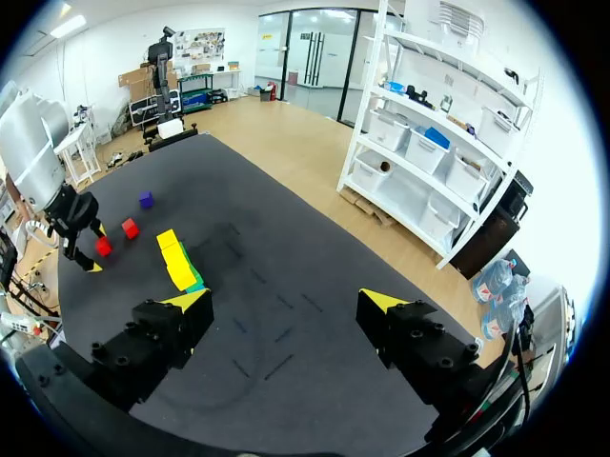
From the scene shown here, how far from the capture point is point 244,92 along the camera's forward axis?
3.781 metres

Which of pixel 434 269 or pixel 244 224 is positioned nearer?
pixel 244 224

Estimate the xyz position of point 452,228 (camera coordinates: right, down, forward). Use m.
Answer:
(1.133, 0.045, 1.093)

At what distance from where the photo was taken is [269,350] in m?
0.260

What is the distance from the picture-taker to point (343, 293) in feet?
1.119

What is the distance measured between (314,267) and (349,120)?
332.9 centimetres

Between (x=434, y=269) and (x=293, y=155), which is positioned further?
(x=293, y=155)

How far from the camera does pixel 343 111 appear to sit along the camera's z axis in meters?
2.986

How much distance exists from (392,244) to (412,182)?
0.712 metres

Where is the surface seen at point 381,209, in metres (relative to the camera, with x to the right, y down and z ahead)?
(0.743, -0.098, 1.552)

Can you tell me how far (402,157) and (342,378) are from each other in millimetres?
1339

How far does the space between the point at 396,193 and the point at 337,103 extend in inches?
89.97

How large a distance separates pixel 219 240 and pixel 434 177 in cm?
132.1

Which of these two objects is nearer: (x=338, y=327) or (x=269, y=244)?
(x=338, y=327)

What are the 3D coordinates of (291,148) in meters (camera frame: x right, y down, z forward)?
(-0.008, -0.853, 2.226)

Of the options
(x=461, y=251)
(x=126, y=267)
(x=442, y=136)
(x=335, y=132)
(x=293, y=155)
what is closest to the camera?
(x=126, y=267)

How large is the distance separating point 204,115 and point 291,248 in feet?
10.967

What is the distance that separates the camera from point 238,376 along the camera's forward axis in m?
0.223

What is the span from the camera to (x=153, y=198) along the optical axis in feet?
1.464

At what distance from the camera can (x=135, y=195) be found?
1.462 ft

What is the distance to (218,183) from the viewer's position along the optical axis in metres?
0.512

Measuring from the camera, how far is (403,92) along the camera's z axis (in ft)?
3.303

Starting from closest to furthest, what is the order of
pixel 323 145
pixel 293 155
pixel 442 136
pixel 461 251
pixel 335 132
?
pixel 442 136 → pixel 461 251 → pixel 293 155 → pixel 323 145 → pixel 335 132
